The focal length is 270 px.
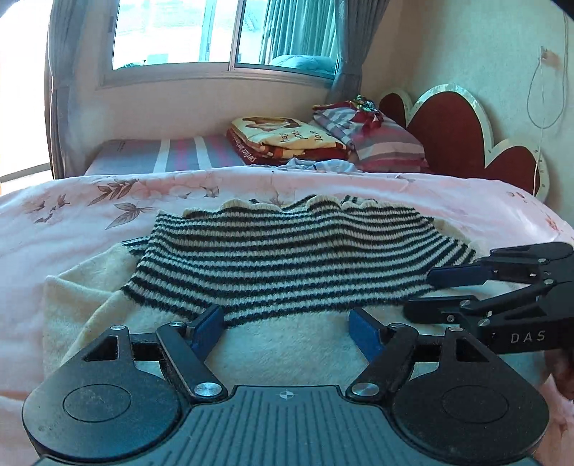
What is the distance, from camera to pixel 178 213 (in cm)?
26.0

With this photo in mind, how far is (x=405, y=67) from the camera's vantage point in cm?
159.6

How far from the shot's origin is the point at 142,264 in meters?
0.169

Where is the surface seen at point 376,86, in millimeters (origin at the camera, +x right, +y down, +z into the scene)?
(720, -1298, 1786)

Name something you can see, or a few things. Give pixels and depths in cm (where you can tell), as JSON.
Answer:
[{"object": "pink flowered bedspread", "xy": [90, 204], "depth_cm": 24.8}, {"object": "window", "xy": [222, 36]}, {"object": "cream fleece cloth", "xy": [108, 315], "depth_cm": 12.8}, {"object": "black-and-white striped knit garment", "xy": [283, 258], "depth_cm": 20.7}]

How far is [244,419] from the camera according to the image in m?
0.051

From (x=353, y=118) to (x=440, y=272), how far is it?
55.73 inches

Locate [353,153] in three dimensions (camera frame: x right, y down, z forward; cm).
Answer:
(35.7, -50.6, 133.7)

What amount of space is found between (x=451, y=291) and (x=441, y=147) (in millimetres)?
1624

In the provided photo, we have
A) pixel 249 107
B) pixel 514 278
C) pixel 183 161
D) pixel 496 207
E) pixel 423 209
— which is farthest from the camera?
pixel 249 107

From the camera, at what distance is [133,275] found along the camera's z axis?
16.0cm

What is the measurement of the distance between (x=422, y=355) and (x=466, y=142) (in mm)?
1665

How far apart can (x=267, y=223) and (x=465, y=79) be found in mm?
1816

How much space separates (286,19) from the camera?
2202 millimetres

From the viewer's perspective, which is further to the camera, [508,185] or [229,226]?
[508,185]

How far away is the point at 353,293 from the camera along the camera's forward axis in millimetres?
182

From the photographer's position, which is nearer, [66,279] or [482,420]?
[482,420]

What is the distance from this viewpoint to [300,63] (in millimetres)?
1866
